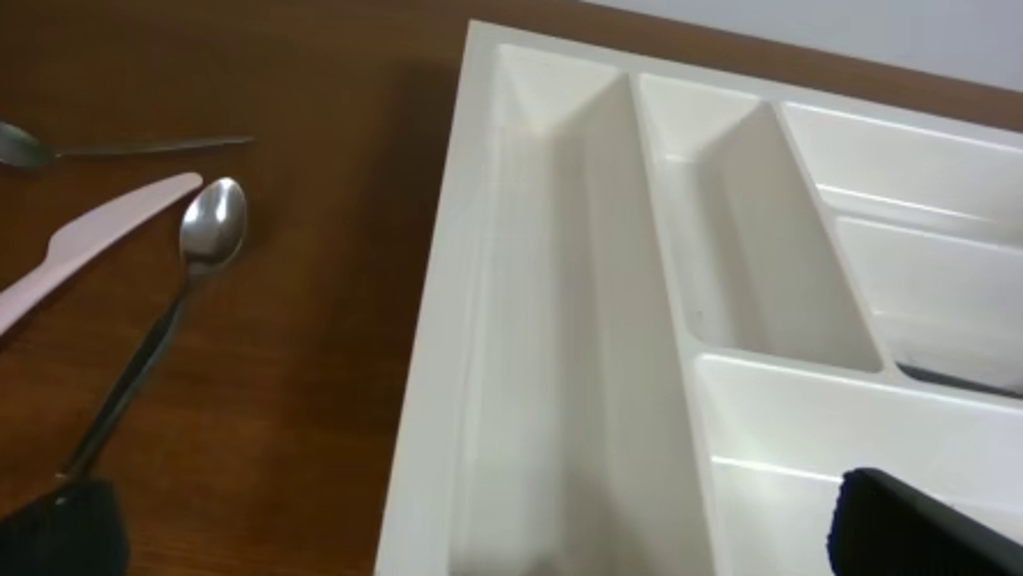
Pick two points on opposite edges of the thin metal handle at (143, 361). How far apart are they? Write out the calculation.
Physical size ≈ 8.1 cm
Opposite edges: (68, 479), (186, 294)
Size in pixels = √((186 − 68)² + (479 − 294)²) = 219 px
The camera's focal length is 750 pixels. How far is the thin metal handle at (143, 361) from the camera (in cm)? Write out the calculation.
Depth = focal length × physical size / size in pixels = 750 × 8.1 / 219 = 27.7 cm
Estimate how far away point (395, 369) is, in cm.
29.0
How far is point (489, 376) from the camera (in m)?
0.297
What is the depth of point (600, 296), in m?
0.335
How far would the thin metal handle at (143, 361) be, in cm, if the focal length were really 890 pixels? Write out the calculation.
Depth = focal length × physical size / size in pixels = 890 × 8.1 / 219 = 32.9 cm
